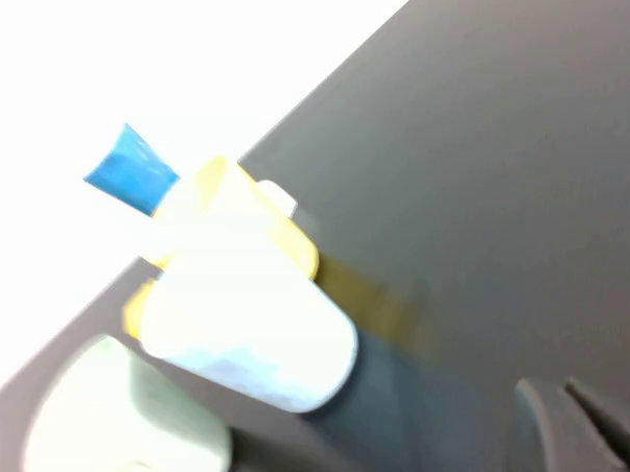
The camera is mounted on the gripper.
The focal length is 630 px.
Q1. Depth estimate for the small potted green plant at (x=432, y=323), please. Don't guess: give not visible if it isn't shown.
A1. not visible

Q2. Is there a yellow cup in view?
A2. Yep

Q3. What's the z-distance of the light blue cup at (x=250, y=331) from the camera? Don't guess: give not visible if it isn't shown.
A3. ~24.4 cm

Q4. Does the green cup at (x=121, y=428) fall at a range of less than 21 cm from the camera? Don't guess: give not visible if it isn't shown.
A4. Nope

